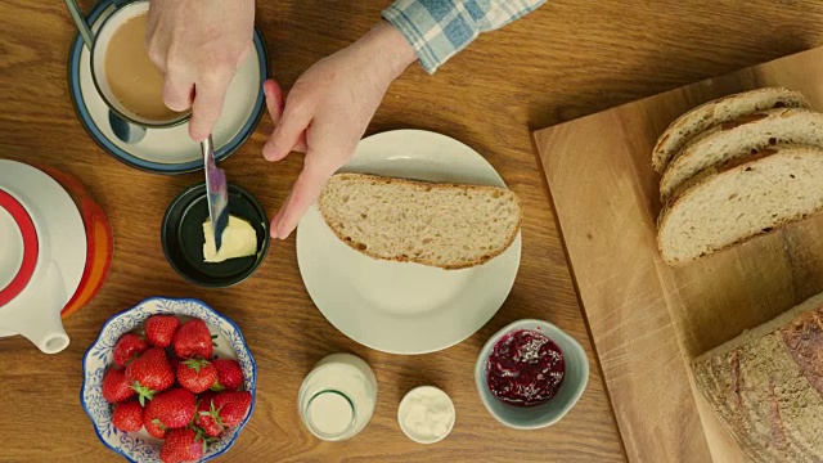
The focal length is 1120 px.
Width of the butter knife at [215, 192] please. About 1.6 cm
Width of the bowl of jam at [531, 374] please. About 9.8 cm
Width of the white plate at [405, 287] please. About 19.3 cm
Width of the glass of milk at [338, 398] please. About 6.4 cm
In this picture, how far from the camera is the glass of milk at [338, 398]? About 94.8 cm
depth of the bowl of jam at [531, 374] About 96.6 cm
